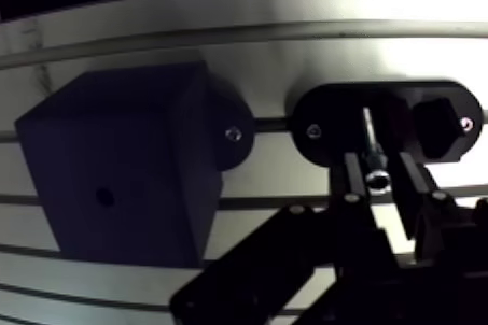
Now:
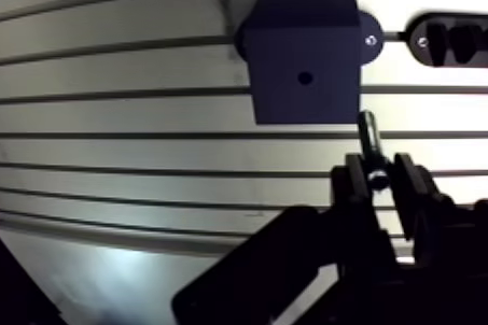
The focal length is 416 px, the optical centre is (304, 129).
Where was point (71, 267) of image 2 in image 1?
out of view
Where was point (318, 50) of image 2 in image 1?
[114, 153]
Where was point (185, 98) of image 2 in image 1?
[29, 207]
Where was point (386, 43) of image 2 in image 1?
[258, 136]
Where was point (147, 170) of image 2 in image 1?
[14, 286]
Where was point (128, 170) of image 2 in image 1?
out of view
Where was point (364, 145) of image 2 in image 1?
moved
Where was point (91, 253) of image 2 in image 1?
out of view
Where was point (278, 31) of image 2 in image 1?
[57, 125]
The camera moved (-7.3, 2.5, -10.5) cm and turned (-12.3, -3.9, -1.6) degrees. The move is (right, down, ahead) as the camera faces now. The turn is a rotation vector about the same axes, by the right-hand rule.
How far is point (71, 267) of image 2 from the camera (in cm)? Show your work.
Match in image 1: out of view, so can't triangulate
Estimated depth ≈ 56.3 cm
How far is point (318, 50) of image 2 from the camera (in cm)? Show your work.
Match in image 1: (114, 153)
Lens distortion: too large to triangulate
Estimated depth ≈ 25.9 cm
